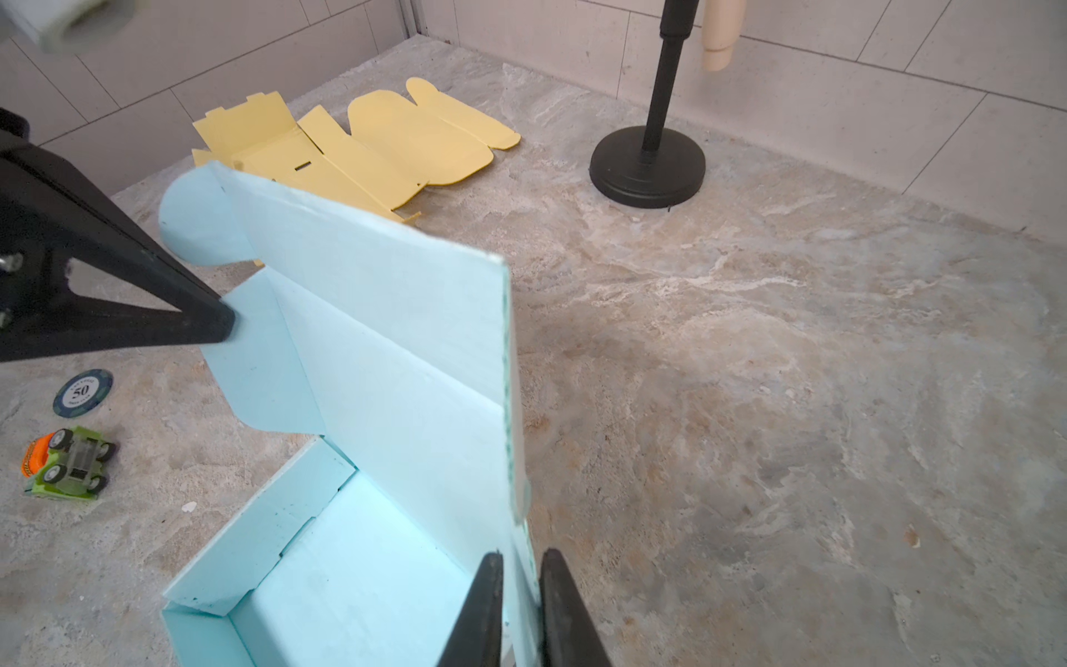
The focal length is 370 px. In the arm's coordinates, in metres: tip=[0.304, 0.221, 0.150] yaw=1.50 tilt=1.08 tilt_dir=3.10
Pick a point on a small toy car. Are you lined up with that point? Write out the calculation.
Small toy car: pixel (72, 476)
Spot straight below the gripper: (509, 574)
Error right in the image: about -0.301 m
Error up in the image: about 0.075 m
Image right, in the arm's axes = (cos(yaw), sin(yaw)) = (cos(1.50), sin(1.50)) = (0.071, 0.997)
Image up, in the arm's axes = (-sin(yaw), cos(yaw)) = (-0.997, 0.071)
Move = error right * image right + error up * image up = -0.301 * (0.071, 0.997) + 0.075 * (-0.997, 0.071) = (-0.096, -0.295) m
Target = tip + move = (0.304, 0.221) + (-0.096, -0.295) = (0.208, -0.074) m
Distance to move = sqrt((-0.096)^2 + (-0.295)^2) = 0.310 m
Lined up (within 0.02 m)? 0.310 >= 0.02, so no
